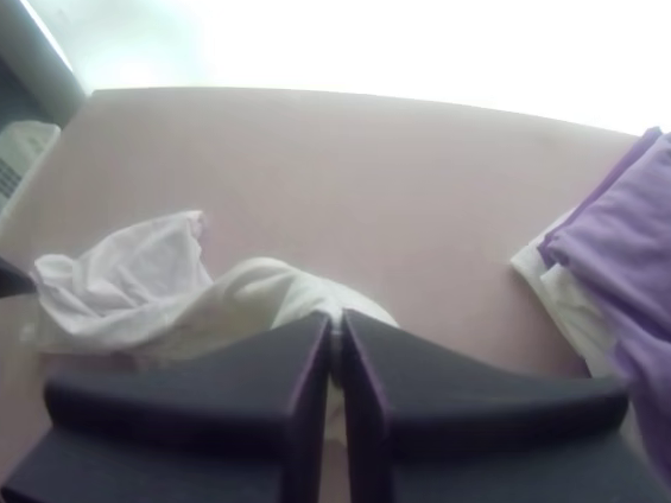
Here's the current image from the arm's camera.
Input: What's the camera's distance to the point at [365, 13], in cm? Round it. Say it as you would aloud.
Output: Fifty-four centimetres
Input: Guess how far the point at [87, 6] is from the lens. I need it in cm. Round it. Say it as you would aloud.
Output: Seventy centimetres
Input: Okay, the point at [40, 291] versus the point at [31, 260]: which one's closer to the camera?
Output: The point at [40, 291]
Input: The point at [543, 369] is how far from the camera, in cm? Round it. Say it as you would aloud.
Output: Thirty-one centimetres
Input: Need the camera-distance difference: the point at [527, 159] minus the point at [535, 291]. I need it in cm. Round it. Say it as you would aloud.
Output: Six centimetres
Input: How much is the distance from the point at [31, 260] to the point at [365, 13], in cm? Round it. Say it as you would aloud.
Output: Sixty-seven centimetres
